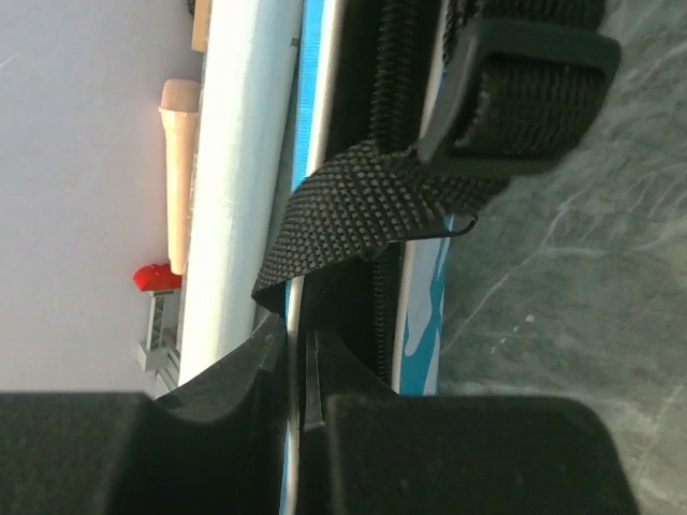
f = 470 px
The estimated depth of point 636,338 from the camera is 20.7cm.
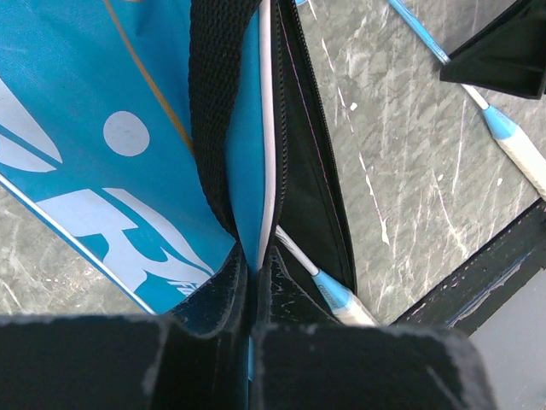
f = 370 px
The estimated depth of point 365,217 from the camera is 35.5cm.
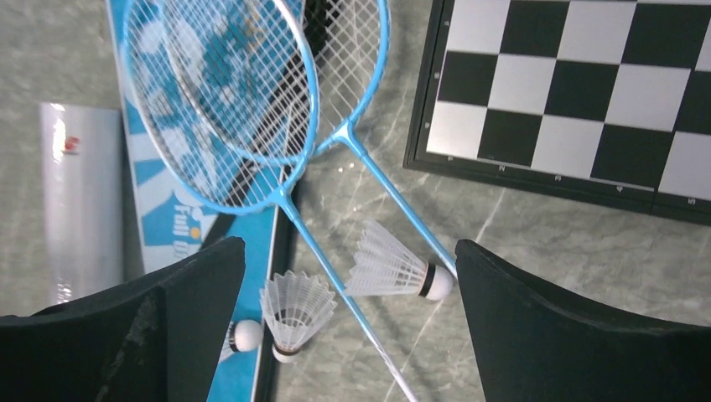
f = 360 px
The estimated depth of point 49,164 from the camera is 34.5cm.
